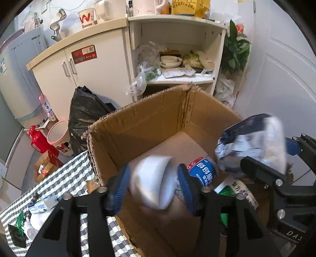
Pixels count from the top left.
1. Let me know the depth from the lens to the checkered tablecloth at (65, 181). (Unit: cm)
20.7 centimeters.
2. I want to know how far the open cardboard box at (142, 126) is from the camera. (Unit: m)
0.233 meters.
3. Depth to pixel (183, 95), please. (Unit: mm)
239 millimeters.
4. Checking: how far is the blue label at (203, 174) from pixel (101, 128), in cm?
19.2 centimeters.
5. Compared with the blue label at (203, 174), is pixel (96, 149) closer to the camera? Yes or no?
Yes.
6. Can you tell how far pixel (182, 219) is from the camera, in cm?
19.6 centimeters.
